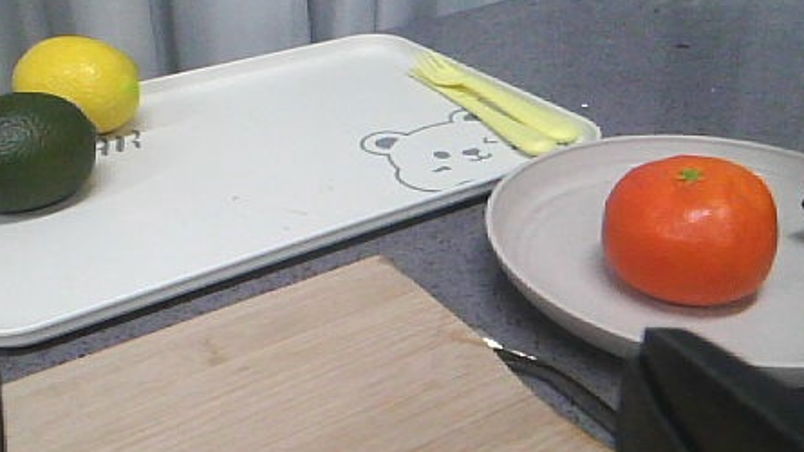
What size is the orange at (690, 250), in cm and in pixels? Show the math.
True span ≈ 6.6 cm
Edges: (690, 156), (690, 304)
Span in the image = 304 - 156 = 148 px
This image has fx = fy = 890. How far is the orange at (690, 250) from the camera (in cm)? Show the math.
Distance from the camera = focal length * true span / span in the image = 890 * 6.6 / 148 = 39.7 cm
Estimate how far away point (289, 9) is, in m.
0.69
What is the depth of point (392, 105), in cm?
60.1
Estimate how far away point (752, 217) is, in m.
0.37
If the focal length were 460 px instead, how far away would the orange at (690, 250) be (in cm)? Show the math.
Distance from the camera = focal length * true span / span in the image = 460 * 6.6 / 148 = 20.5 cm
